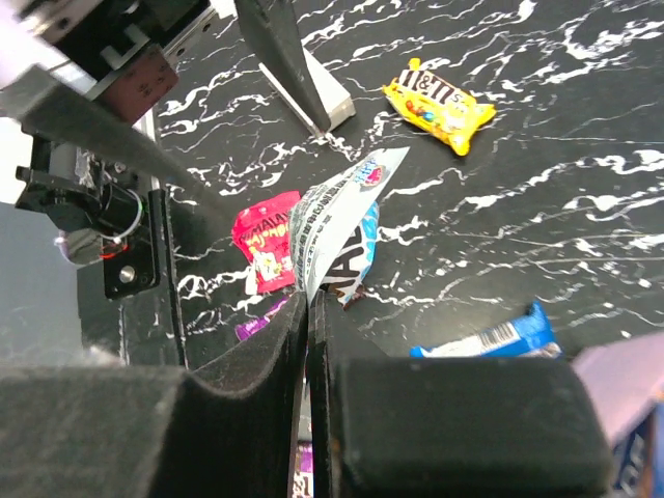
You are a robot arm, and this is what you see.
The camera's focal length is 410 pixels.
1. How much distance separates the camera from point (227, 127), in metres? A rough figure will do. Return JSON.
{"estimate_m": 0.51}
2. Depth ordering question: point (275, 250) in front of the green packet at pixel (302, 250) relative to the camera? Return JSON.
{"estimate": null}
3. Point to a blue-and-white pouch. Return JSON.
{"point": [336, 218]}
4. I want to know how far point (223, 93) is from the camera. Give it in metres. A rough figure will do. Return JSON.
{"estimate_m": 0.53}
